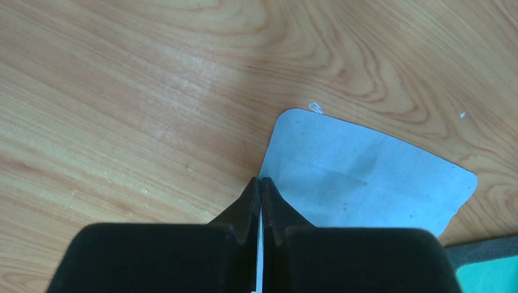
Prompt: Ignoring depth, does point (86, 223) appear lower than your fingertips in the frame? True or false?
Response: true

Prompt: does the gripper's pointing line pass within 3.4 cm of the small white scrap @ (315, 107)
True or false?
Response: false

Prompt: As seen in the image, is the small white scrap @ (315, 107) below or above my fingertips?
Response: above

